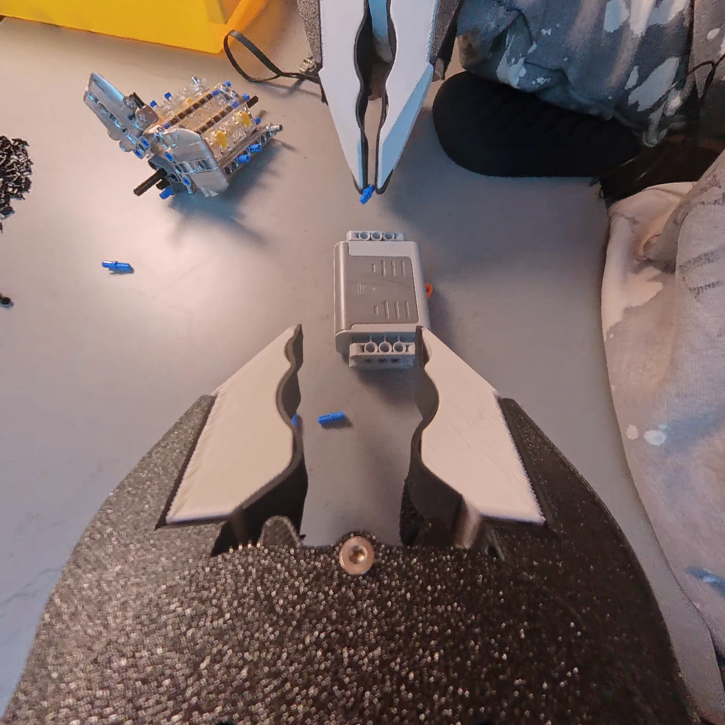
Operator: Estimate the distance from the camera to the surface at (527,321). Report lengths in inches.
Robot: 8.5 in
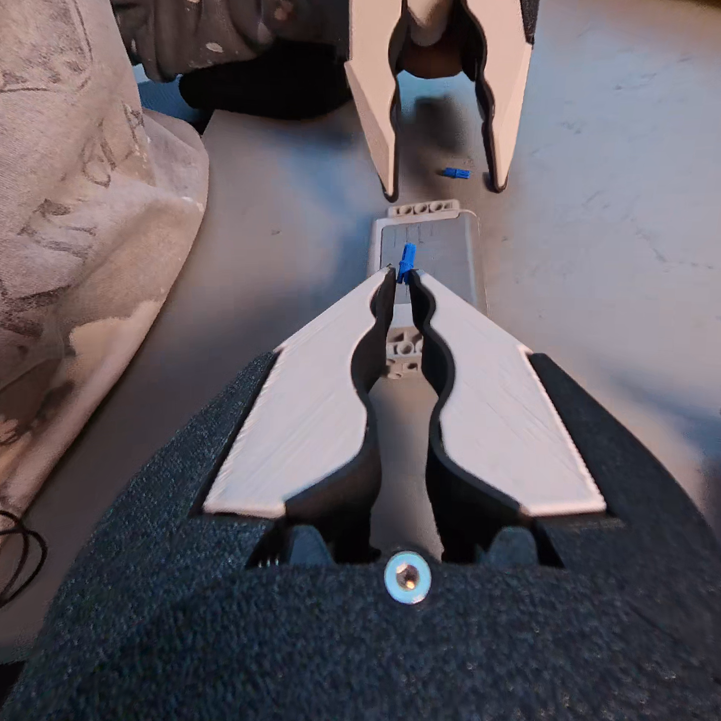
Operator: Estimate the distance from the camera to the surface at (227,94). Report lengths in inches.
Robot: 12.7 in
